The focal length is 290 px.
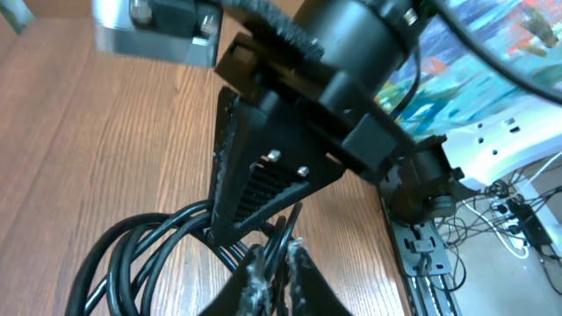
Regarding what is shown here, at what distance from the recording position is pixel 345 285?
409 millimetres

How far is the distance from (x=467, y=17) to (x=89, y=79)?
0.988m

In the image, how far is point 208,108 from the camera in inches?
22.46

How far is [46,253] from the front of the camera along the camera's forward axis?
1.340 feet

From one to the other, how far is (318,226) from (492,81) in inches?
38.97

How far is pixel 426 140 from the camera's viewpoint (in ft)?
1.135

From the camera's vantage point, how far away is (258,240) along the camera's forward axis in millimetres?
437

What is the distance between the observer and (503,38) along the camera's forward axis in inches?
34.27

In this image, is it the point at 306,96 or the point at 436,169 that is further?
the point at 436,169

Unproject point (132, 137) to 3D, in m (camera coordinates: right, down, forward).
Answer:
(-0.276, -0.039, 0.523)

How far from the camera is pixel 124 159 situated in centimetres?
49.8

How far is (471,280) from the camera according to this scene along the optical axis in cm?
121.2

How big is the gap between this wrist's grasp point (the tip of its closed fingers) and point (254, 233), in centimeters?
35.7

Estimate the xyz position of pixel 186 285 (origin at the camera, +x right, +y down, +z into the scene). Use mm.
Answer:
(-133, 178, 397)

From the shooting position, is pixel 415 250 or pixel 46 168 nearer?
pixel 415 250

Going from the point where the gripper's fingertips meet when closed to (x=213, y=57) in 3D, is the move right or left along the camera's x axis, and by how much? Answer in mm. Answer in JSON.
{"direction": "left", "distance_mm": 23}

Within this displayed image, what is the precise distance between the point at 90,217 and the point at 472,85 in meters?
1.220

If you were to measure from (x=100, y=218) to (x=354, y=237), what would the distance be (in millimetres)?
397

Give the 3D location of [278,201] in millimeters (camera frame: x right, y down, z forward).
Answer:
(-2, 23, 153)

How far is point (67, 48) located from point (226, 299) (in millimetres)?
804

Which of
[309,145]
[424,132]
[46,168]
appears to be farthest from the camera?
[424,132]

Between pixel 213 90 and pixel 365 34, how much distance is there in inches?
20.51

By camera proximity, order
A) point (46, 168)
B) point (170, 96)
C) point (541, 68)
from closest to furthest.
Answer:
point (46, 168), point (170, 96), point (541, 68)

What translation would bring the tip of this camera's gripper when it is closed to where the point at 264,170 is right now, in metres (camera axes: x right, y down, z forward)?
(-0.007, -0.028, 0.046)

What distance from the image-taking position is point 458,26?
0.390 ft

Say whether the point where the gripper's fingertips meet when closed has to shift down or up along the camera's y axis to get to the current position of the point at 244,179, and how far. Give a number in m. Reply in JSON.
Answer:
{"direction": "up", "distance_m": 0.024}

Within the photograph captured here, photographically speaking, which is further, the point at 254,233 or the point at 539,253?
the point at 539,253
